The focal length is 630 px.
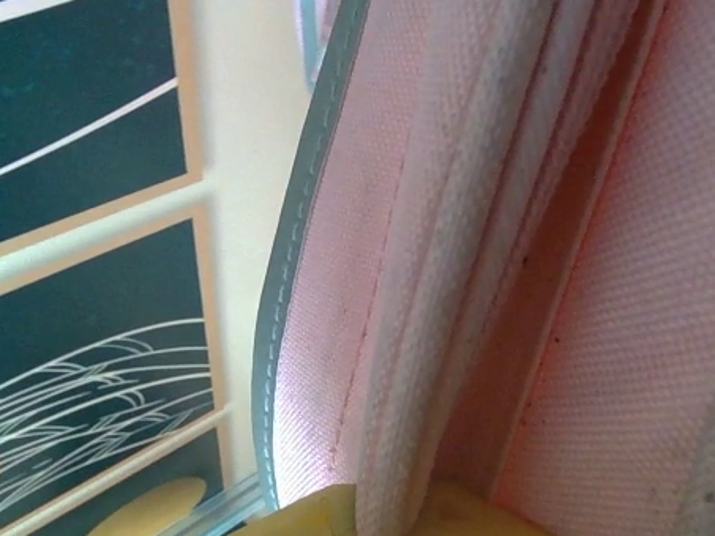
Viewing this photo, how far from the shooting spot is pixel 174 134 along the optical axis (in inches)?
15.66

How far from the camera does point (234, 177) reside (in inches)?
17.81

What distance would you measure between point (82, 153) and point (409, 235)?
34.7 cm

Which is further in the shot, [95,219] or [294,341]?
[95,219]

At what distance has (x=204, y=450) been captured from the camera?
0.748 meters

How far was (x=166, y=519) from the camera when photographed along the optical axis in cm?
82.6

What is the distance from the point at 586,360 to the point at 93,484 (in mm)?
678

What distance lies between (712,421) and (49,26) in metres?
0.334

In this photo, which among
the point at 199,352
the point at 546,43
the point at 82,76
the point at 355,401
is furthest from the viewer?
the point at 199,352

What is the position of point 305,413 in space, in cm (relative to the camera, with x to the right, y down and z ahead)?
(-0.9, 2.6, 10.9)

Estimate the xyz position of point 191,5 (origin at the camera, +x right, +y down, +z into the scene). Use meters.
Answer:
(-0.090, -0.142, 0.342)

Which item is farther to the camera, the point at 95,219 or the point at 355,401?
the point at 95,219

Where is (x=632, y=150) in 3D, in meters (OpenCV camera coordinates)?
(0.029, -0.012, 0.066)

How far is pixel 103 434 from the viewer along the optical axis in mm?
587

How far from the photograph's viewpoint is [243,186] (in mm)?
467

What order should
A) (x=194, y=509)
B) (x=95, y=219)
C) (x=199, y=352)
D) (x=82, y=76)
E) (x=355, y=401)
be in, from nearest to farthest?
(x=355, y=401) < (x=82, y=76) < (x=95, y=219) < (x=199, y=352) < (x=194, y=509)

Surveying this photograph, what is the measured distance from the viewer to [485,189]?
0.064 metres

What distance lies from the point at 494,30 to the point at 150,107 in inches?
13.74

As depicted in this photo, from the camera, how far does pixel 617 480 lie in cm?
6.8

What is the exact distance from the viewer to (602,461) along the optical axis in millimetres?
70

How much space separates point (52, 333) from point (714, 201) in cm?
47.0

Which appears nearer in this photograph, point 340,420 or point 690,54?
point 690,54

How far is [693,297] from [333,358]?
0.056 meters
